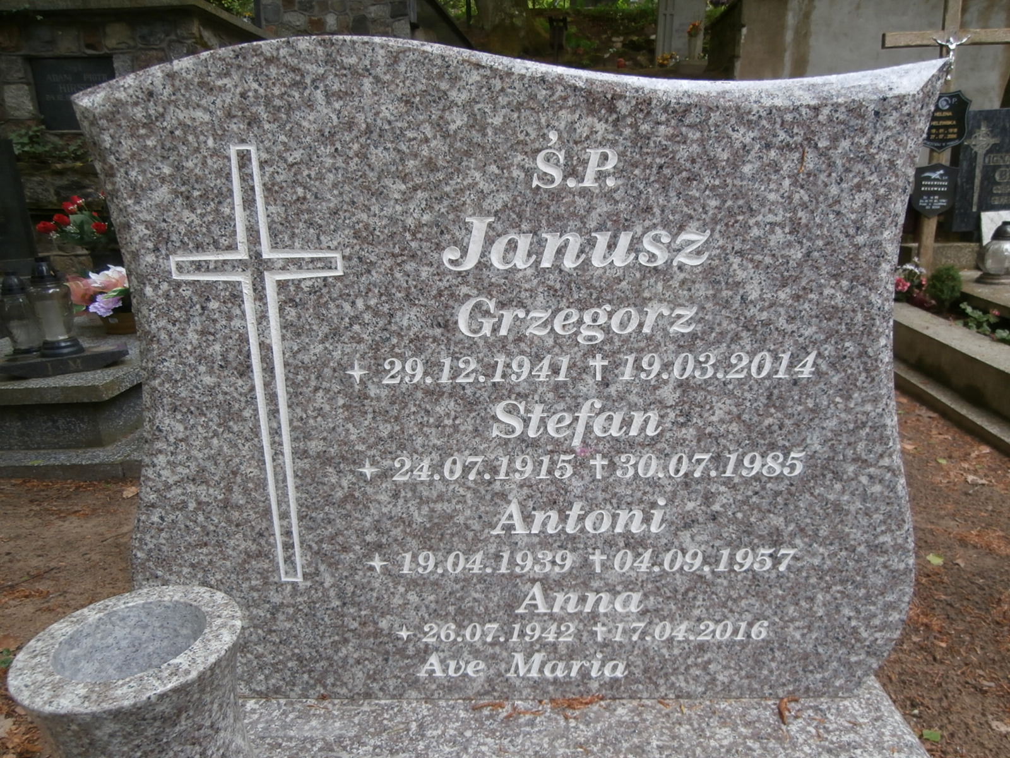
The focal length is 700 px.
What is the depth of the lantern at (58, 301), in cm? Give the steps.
Edge pixels: (44, 257), (62, 356)
Actual size: about 30.9 cm
Size in the image = sqrt((62 - 44)^2 + (356 - 257)^2) = 101 px
Depth = focal length * actual size / size in the image = 700 * 30.9 / 101 = 214.2 cm
